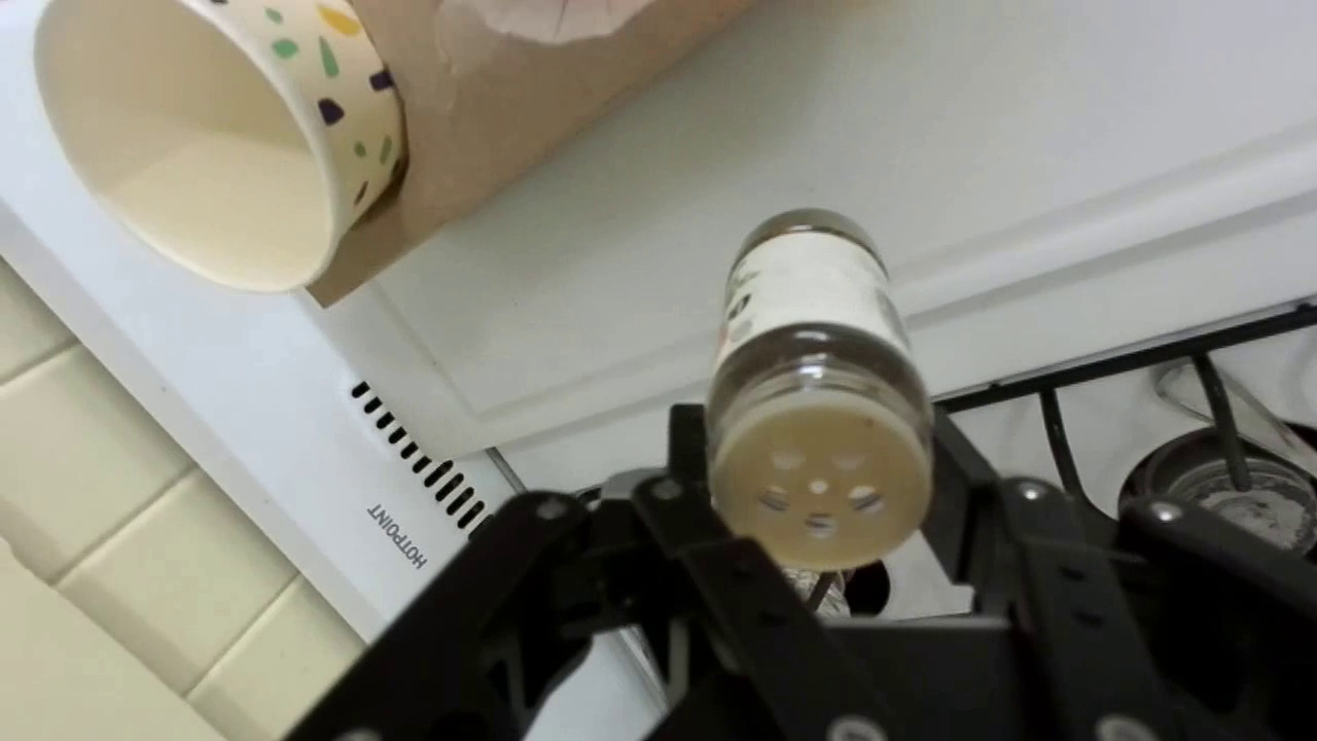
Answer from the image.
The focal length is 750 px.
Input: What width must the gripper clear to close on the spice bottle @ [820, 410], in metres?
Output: 0.042 metres
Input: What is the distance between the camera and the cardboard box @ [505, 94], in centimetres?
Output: 20.7 centimetres
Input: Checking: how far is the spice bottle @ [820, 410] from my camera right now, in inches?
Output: 5.3 inches
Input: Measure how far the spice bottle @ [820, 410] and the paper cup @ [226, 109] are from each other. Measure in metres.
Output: 0.209 metres
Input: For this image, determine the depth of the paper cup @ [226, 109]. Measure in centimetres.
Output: 23.2 centimetres
